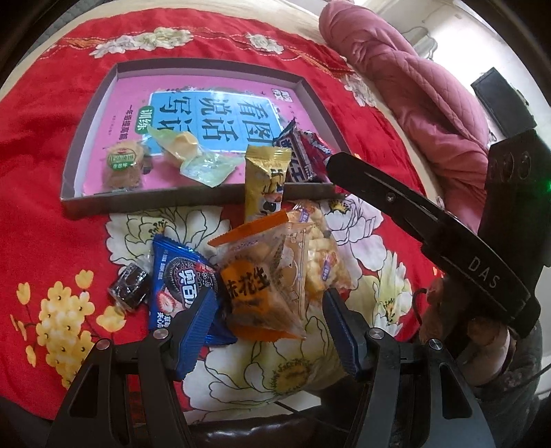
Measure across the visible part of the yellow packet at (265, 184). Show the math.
Physical size: about 2.7 cm
Edges: (245, 184), (284, 185)
Size in the image = sqrt((284 - 245)^2 + (185 - 184)^2) = 39 px
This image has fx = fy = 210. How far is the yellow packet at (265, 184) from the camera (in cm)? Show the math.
Depth = focal length * physical size / size in the image = 210 * 2.7 / 39 = 14.5 cm
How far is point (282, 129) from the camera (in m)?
0.251
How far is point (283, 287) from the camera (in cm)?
11.8
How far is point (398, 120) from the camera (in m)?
0.511
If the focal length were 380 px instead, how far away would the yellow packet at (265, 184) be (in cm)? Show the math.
Depth = focal length * physical size / size in the image = 380 * 2.7 / 39 = 26.3 cm
